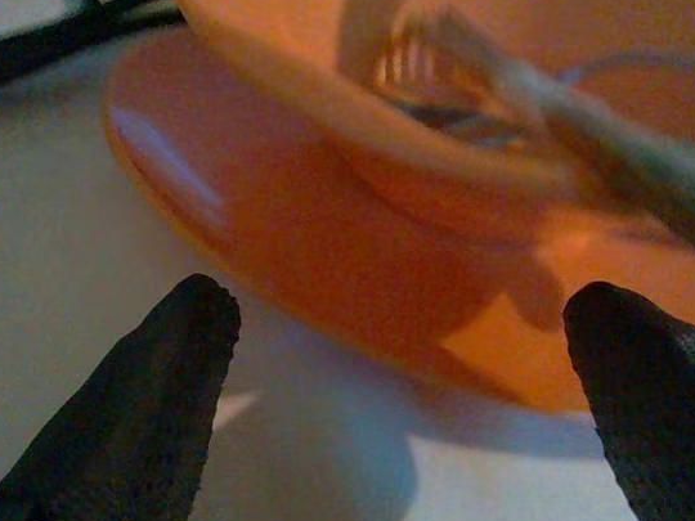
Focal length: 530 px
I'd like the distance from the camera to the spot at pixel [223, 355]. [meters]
0.092 meters
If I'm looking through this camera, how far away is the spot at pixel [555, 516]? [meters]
0.105 meters
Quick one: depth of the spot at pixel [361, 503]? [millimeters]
102 millimeters
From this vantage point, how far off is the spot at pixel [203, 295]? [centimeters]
8.9 centimeters
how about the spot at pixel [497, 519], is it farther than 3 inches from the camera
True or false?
true
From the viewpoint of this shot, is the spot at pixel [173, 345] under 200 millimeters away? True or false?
true
